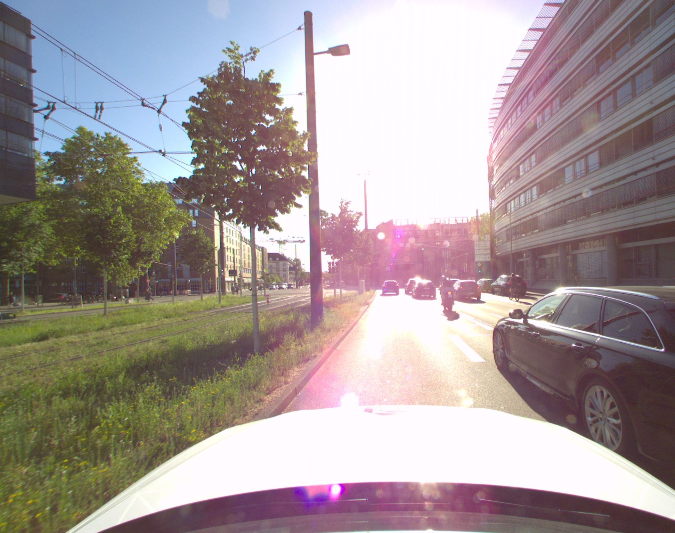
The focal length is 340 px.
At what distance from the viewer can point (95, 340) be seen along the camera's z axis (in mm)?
11709

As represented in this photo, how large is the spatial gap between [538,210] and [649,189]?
12949 millimetres

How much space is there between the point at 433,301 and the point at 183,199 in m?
17.9

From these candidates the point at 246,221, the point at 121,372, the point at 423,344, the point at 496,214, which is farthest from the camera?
the point at 496,214

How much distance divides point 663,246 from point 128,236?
31074 millimetres

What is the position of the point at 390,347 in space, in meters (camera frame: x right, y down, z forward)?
(1.22, 1.79, 7.37)

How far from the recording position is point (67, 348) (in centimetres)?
1062

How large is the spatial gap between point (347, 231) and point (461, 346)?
1079 cm

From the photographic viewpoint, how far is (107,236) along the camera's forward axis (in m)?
19.7

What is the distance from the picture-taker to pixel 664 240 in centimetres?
1774

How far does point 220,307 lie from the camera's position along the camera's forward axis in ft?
85.1

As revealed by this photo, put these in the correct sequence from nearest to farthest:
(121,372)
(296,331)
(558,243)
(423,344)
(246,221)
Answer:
(121,372) < (246,221) < (423,344) < (296,331) < (558,243)

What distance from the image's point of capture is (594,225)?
2243cm

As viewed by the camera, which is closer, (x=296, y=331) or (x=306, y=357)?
(x=306, y=357)

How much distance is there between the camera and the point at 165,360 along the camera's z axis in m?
7.20

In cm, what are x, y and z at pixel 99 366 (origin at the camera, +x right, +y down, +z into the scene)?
(-494, 209, 791)

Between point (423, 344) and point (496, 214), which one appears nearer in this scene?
point (423, 344)

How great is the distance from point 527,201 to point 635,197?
15.5 metres

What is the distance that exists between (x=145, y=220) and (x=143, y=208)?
1339 millimetres

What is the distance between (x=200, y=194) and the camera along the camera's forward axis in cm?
665

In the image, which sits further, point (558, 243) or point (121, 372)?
point (558, 243)

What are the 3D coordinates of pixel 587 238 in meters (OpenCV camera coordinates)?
(20.47, -2.26, 24.97)

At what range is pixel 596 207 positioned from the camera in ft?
73.1
